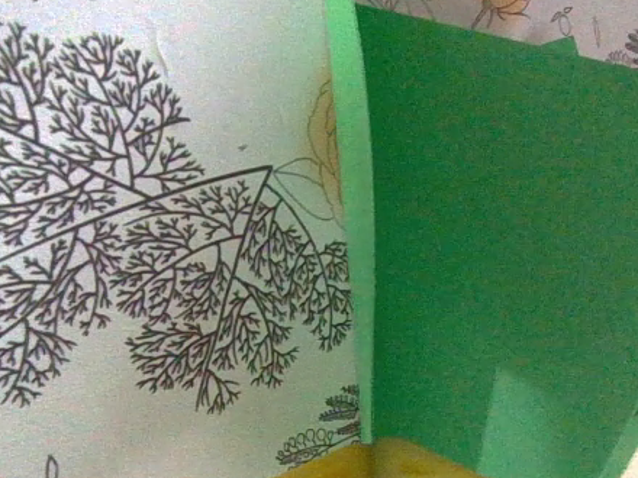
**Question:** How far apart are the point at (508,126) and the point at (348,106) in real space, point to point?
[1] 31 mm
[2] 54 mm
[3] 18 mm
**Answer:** 1

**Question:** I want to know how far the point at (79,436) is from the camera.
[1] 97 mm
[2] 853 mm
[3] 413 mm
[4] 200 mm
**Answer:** 1

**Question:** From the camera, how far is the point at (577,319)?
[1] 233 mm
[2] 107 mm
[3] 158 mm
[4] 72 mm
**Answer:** 2

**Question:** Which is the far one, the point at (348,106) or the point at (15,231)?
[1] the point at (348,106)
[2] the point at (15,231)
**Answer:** 1

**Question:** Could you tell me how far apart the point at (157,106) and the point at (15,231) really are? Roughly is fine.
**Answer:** 31 mm.

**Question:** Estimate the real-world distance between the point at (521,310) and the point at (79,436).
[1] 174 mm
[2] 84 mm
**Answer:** 2

